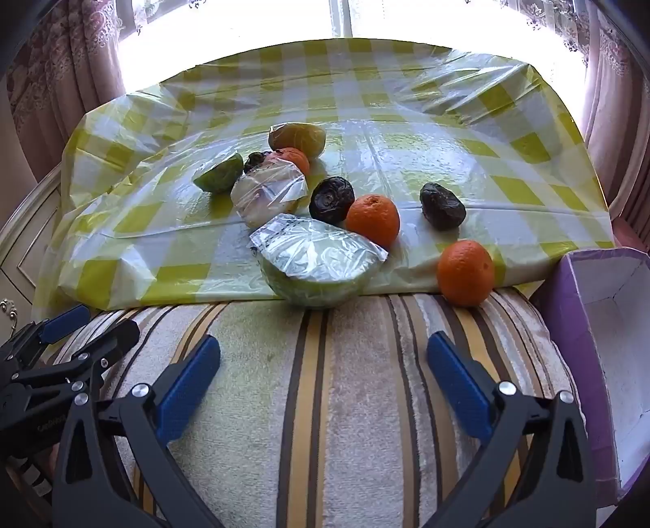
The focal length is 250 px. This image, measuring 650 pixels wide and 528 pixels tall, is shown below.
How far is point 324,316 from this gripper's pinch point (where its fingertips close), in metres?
0.011

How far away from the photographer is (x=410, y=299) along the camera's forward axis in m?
0.146

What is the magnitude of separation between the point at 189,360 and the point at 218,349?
0.073ft

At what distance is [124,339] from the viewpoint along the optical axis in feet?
0.365

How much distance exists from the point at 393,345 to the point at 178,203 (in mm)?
271

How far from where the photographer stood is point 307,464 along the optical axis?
0.068 metres

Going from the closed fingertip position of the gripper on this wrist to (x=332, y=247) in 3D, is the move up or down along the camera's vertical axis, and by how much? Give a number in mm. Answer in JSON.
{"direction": "up", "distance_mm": 47}

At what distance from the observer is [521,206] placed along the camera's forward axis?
19.4 centimetres

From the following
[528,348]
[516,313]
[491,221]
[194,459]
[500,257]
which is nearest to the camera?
[194,459]

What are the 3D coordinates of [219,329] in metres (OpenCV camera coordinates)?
(-0.058, 0.034, 0.128)

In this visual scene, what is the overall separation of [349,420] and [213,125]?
0.591 m

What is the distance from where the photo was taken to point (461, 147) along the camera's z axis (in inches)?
11.05

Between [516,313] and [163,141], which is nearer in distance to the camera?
[516,313]

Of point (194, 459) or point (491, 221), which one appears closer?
point (194, 459)

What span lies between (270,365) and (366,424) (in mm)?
49

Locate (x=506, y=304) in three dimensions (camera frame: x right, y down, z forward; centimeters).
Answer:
(12.6, 2.6, 13.8)

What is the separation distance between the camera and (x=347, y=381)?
0.310 ft

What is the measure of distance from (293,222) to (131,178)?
1.302 feet

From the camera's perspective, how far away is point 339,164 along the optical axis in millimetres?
258

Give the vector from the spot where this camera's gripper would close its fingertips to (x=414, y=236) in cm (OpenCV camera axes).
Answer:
(6.7, -5.9, 4.8)

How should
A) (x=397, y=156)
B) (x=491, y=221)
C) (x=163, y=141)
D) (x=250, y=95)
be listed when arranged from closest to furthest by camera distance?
1. (x=491, y=221)
2. (x=397, y=156)
3. (x=163, y=141)
4. (x=250, y=95)

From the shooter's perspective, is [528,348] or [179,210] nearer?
[528,348]

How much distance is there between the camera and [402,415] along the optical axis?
80mm

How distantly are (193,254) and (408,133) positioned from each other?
0.320m

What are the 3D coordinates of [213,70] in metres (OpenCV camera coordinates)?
(-0.290, -0.518, 0.457)

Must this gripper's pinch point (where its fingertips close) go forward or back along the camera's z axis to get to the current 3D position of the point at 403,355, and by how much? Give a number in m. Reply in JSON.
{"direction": "back", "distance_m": 0.024}

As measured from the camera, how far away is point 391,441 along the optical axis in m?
0.073
